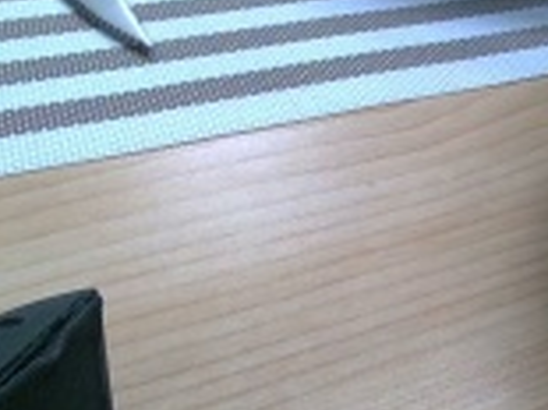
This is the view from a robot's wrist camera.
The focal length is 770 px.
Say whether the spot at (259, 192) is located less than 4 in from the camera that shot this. nope
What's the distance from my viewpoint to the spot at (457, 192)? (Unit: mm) 187 mm
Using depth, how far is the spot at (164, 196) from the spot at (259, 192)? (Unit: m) 0.022 m
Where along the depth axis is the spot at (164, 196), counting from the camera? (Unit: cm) 18.8 cm
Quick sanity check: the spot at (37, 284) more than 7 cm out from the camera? yep
